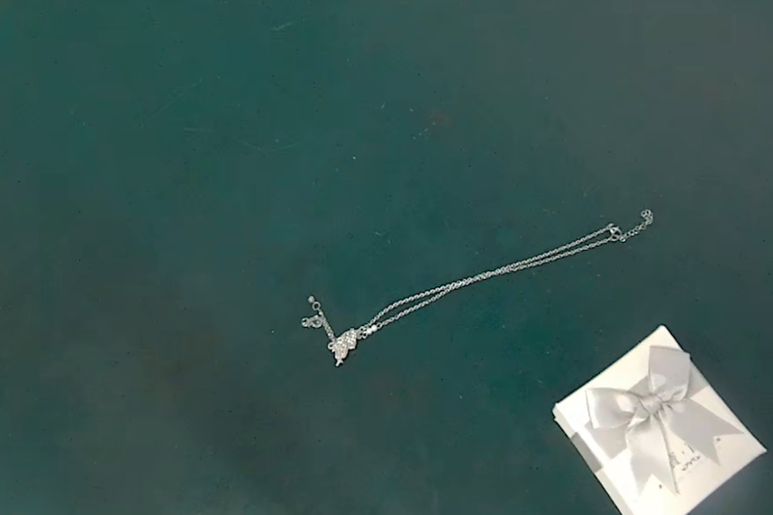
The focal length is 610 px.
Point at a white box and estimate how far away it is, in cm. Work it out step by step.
Location: (659, 437)
Edges: (598, 479), (712, 388)
Size in pixels = sqrt((712 - 598)^2 + (479 - 388)^2) = 146 px
Actual size: about 7.5 cm
Depth = focal length * actual size / size in pixels = 610 * 7.5 / 146 = 31.3 cm
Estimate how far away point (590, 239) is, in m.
0.402
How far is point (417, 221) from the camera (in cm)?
42.1
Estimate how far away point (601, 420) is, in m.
0.319
